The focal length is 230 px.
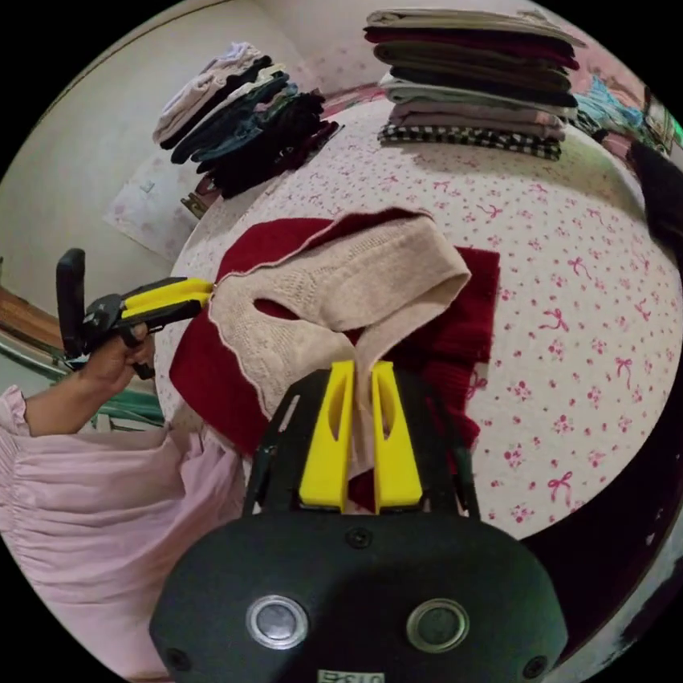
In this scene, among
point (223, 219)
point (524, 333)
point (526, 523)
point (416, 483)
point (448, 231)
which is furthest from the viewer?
point (223, 219)

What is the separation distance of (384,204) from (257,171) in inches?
18.87

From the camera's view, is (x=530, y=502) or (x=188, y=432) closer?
(x=530, y=502)

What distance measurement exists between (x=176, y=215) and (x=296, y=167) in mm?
1686

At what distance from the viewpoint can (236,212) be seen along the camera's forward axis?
0.553 meters

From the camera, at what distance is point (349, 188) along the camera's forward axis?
14.02 inches

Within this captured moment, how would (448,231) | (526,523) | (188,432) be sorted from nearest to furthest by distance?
1. (526,523)
2. (448,231)
3. (188,432)

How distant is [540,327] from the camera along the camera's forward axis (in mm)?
158

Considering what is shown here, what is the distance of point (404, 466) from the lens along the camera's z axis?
6.3 cm

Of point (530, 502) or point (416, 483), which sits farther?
point (530, 502)

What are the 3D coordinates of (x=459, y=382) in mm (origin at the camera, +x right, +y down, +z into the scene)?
(93, 31, 162)

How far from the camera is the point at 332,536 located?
1.60 inches

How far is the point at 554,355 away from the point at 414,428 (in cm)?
17.6

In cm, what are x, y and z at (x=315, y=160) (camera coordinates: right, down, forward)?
(-7.2, -46.4, 48.0)

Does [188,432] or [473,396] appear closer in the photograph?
[473,396]

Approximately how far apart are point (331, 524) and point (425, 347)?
158mm

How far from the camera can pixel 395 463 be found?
6.4cm

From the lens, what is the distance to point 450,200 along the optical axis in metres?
0.255

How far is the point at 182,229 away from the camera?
1539mm

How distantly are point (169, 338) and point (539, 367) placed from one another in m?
0.659

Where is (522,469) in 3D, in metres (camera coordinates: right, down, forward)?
(0.146, 0.099, 0.125)

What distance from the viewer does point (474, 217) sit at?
9.04 inches

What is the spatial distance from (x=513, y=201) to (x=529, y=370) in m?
0.231
